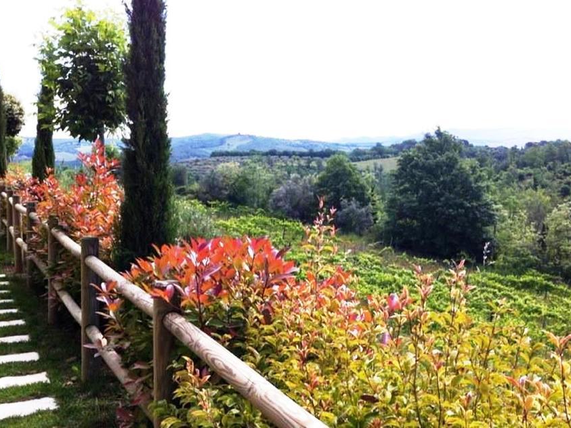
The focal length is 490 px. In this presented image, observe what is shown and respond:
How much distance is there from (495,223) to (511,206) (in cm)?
992

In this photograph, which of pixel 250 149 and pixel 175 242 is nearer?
pixel 175 242

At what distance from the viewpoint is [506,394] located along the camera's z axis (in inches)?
55.4

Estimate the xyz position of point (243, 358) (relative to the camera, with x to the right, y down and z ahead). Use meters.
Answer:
(-0.18, 0.62, 2.11)

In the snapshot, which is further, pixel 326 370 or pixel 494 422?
pixel 326 370

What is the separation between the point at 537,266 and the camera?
31.4 meters

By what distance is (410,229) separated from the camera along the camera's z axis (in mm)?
36195

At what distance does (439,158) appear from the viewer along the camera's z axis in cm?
3667

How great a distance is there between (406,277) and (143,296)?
15.7 meters

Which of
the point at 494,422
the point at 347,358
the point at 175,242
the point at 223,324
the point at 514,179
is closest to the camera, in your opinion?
the point at 494,422

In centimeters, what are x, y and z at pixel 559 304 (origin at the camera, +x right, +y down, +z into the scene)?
(1018, 336, 1817)

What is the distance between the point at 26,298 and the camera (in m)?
6.05

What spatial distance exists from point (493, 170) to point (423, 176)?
63.5 feet

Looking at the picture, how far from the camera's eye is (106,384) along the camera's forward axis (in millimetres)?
3583

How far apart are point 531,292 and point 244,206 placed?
2535cm

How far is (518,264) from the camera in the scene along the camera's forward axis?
31104 millimetres

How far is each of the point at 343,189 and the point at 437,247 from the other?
11.4m

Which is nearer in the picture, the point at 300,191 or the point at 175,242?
the point at 175,242

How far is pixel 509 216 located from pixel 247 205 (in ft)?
72.3

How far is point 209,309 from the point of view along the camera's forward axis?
7.27 ft

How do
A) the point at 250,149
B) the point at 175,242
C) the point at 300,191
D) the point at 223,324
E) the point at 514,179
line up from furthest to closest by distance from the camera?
the point at 250,149, the point at 514,179, the point at 300,191, the point at 175,242, the point at 223,324

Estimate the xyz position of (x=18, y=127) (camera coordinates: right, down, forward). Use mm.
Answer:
(-10426, -3375, 19602)

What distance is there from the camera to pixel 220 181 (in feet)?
142
